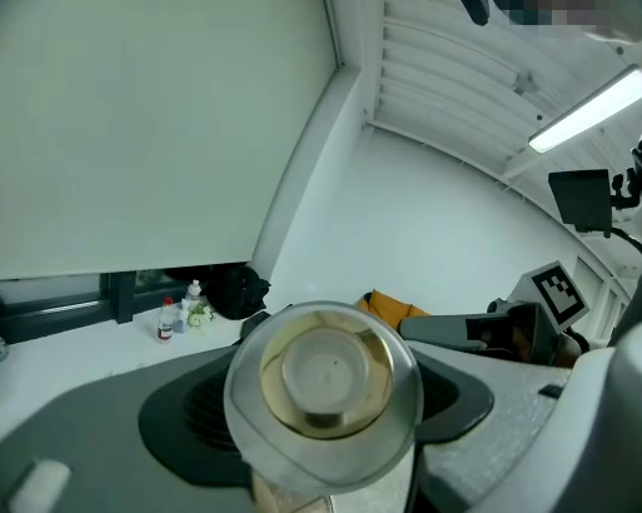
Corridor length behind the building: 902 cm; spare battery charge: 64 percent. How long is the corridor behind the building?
902 cm

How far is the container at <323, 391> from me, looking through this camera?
Maybe 67 mm.

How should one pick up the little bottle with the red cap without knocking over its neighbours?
Grip its sides gently and lift straight up.

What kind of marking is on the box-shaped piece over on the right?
It has a black and white square pattern, like a blocky printed tag.

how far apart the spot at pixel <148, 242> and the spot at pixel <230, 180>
Somewhere around 518 mm.

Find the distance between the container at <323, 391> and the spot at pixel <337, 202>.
The distance is about 2421 mm.

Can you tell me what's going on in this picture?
A wide-angle view of a white room shows a round metallic object close up in the middle, with a big pale panel, a windowsill holding small bottles, and some equipment around it.

